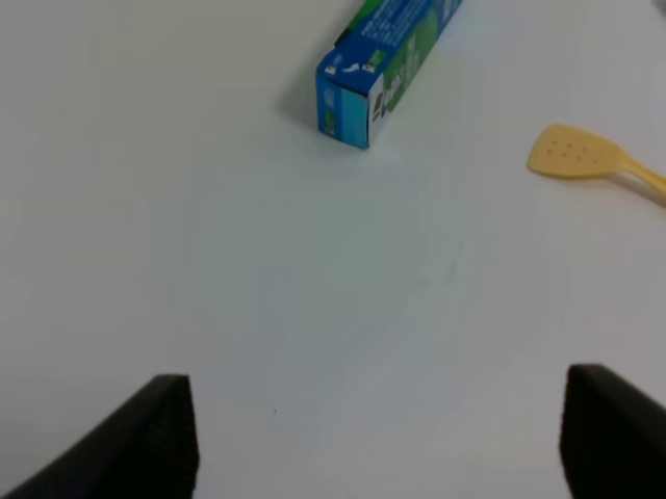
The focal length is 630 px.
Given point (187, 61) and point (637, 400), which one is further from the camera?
point (187, 61)

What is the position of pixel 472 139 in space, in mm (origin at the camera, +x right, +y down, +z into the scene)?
(97, -82, 458)

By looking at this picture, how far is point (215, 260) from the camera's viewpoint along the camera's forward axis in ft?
1.331

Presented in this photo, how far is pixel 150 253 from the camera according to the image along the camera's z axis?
1.339 ft

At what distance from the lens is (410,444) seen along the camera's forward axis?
34.9 centimetres

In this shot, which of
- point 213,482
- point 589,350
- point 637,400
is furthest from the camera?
point 589,350

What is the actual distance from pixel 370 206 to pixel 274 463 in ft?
0.583

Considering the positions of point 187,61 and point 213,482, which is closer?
point 213,482

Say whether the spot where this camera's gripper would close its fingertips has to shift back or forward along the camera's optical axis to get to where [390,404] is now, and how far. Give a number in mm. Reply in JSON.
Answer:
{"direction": "forward", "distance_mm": 236}

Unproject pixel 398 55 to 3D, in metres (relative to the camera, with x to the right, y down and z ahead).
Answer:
(0.040, -0.133, 0.426)

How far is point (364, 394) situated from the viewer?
363 millimetres

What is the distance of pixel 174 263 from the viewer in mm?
404

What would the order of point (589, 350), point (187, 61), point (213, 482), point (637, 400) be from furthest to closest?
1. point (187, 61)
2. point (589, 350)
3. point (213, 482)
4. point (637, 400)

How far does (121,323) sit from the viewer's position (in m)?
0.383

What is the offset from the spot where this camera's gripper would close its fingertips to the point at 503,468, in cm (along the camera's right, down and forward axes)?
(8.5, 8.6, 21.9)

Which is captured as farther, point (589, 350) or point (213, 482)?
point (589, 350)

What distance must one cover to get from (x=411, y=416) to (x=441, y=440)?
21mm

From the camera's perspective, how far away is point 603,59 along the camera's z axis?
1.642 ft

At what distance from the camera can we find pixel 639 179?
44.0 cm

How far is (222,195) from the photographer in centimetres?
43.1

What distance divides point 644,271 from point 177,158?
320 mm

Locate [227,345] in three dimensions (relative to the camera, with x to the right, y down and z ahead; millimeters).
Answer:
(-66, 55, 377)

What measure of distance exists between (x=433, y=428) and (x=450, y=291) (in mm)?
87

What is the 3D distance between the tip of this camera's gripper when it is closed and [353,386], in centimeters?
24.6

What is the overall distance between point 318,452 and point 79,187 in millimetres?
242

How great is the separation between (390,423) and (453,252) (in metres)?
0.120

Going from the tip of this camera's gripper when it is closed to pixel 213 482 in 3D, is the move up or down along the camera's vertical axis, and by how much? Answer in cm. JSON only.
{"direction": "down", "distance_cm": 9.2}
